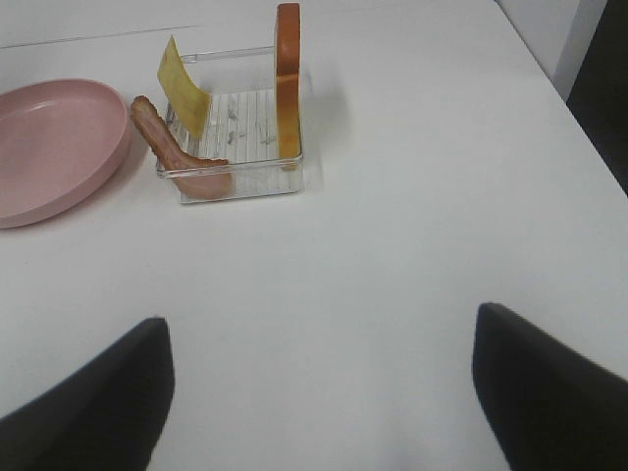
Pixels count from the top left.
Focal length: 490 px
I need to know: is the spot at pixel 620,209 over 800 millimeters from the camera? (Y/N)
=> N.
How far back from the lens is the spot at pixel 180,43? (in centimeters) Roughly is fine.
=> Approximately 65 centimeters.
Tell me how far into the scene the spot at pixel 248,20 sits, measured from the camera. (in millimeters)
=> Approximately 678 millimeters.
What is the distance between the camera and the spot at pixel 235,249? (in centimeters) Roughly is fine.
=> Approximately 43 centimeters.
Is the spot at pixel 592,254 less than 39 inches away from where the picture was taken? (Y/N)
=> Y.
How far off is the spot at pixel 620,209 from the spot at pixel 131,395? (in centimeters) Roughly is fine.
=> Approximately 45 centimeters.
